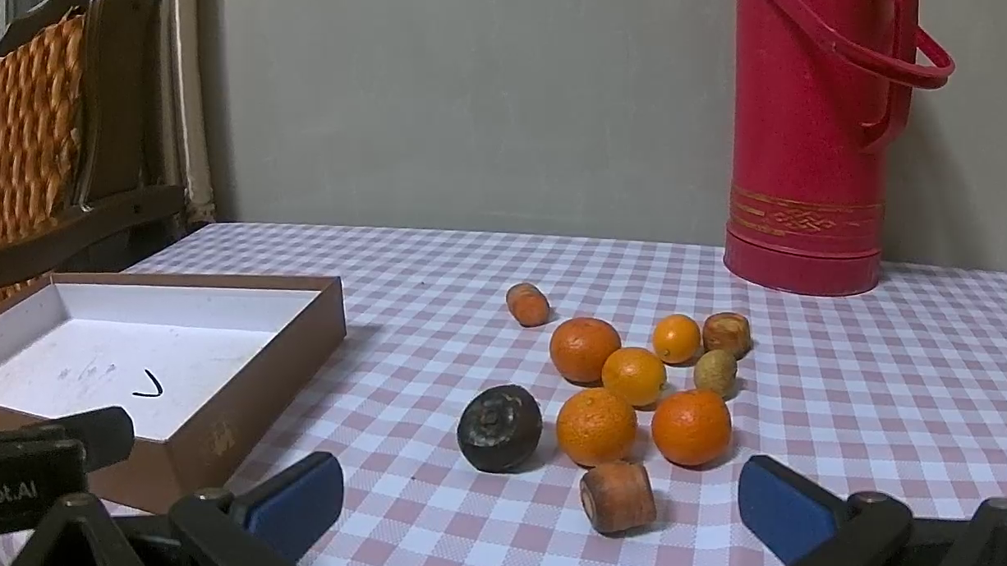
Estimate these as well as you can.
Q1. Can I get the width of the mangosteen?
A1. My estimate is 0.043 metres.

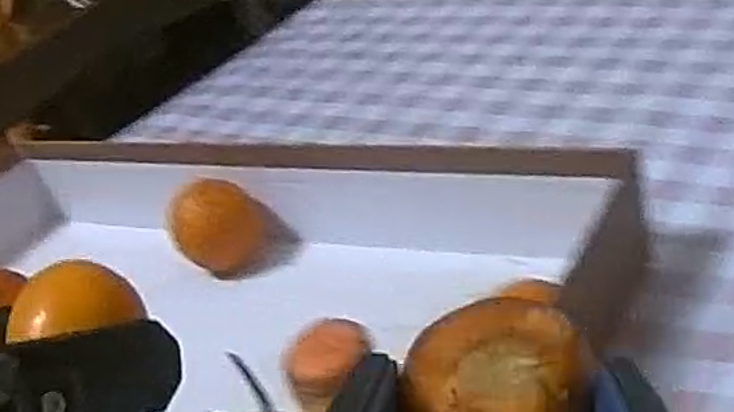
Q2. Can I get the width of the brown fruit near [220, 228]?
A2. My estimate is 0.042 metres.

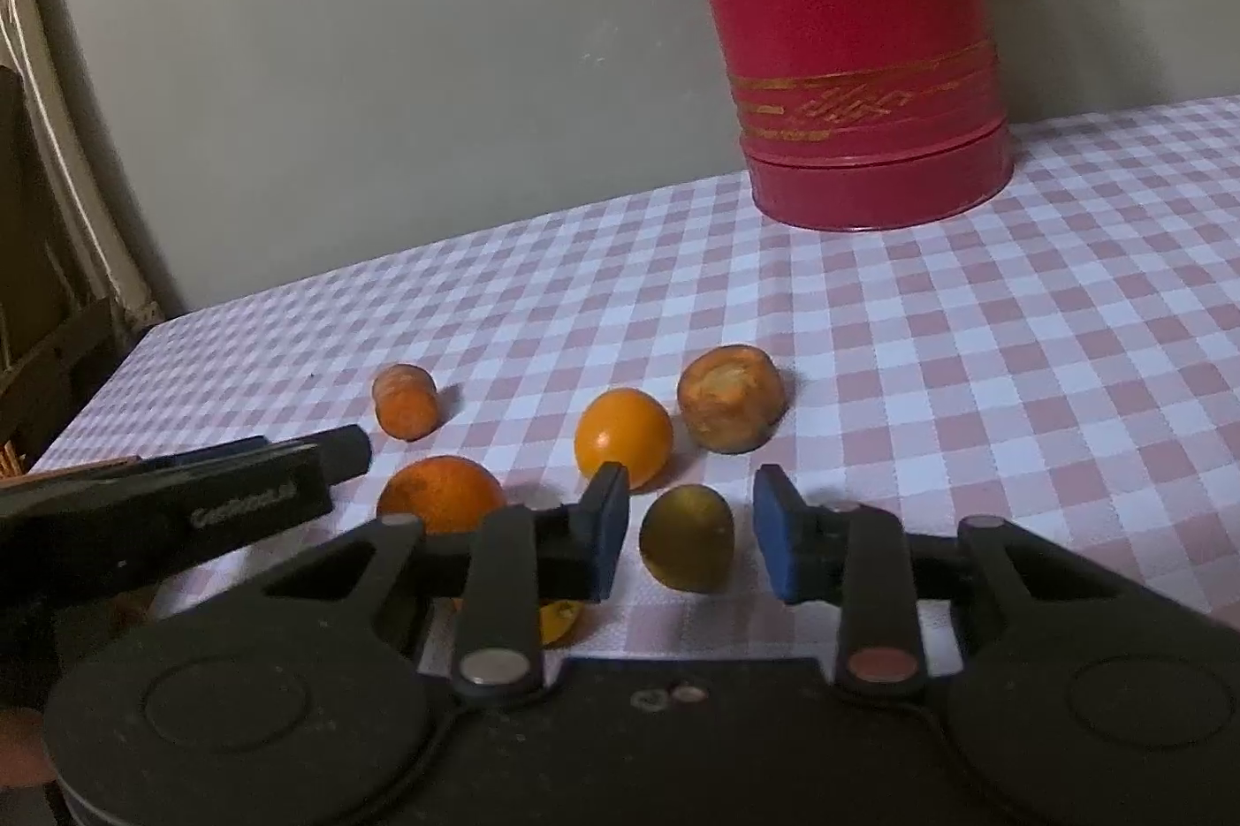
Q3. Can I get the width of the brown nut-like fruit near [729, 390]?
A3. My estimate is 0.034 metres.

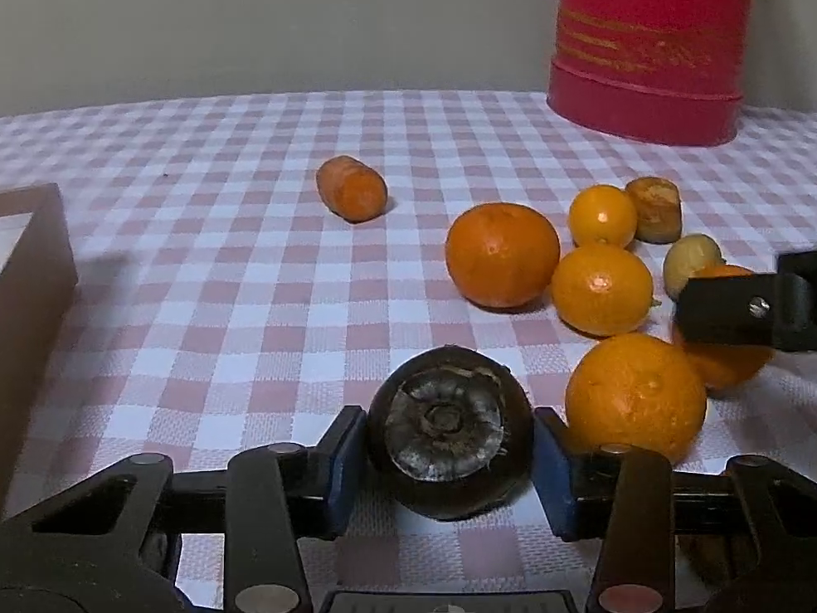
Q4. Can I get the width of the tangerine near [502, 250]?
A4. My estimate is 0.041 metres.

